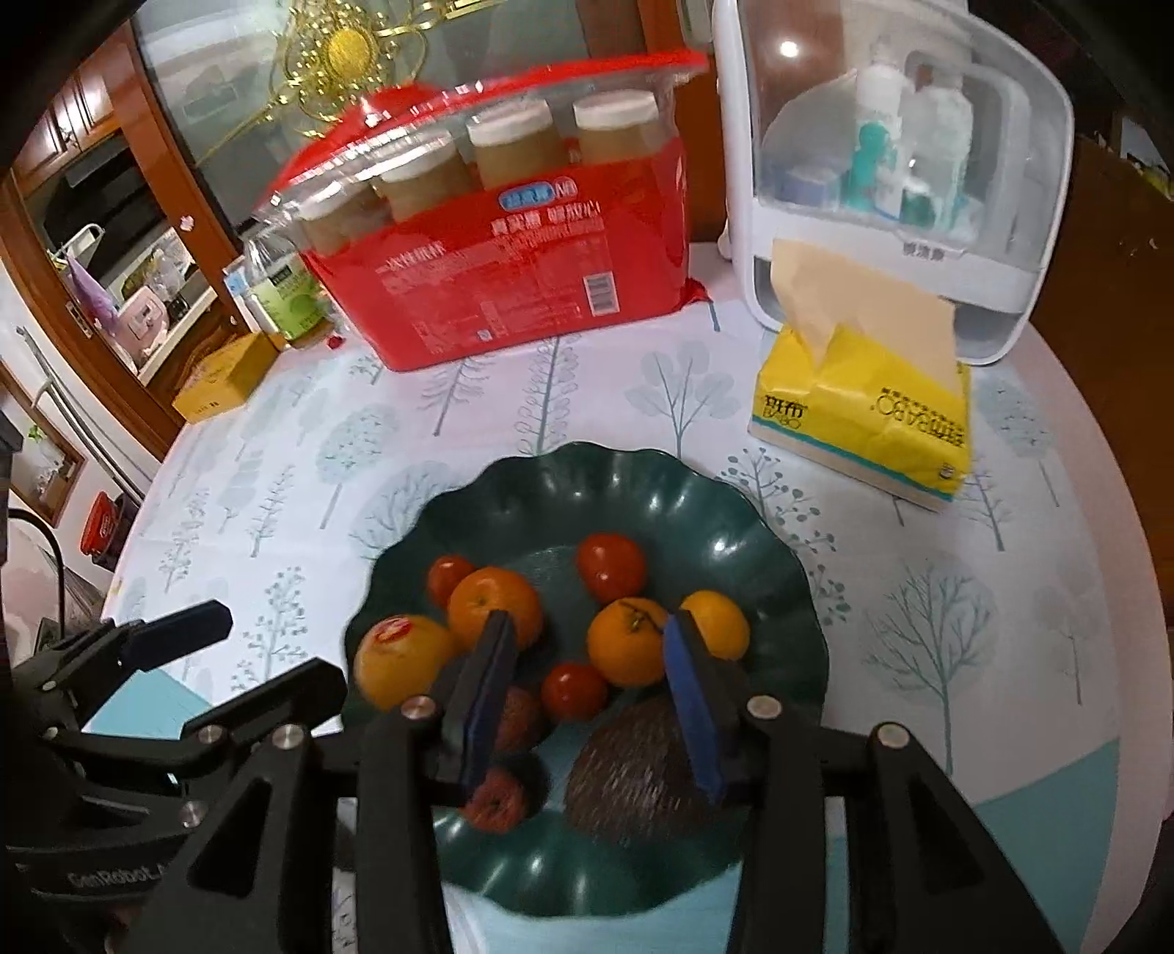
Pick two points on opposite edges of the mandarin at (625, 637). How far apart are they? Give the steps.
Physical span ≈ 4.0 cm
Edge pixels: (621, 688), (630, 596)
Span in pixels = √((630 - 621)² + (688 - 596)²) = 92 px
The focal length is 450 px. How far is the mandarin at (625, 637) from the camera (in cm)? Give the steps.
Depth = focal length · physical span / span in pixels = 450 · 4.0 / 92 = 19.6 cm
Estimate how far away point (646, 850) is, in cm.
15.0
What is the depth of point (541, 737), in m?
0.19
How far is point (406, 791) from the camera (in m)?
0.06
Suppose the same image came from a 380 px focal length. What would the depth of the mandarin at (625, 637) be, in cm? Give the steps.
Depth = focal length · physical span / span in pixels = 380 · 4.0 / 92 = 16.5 cm
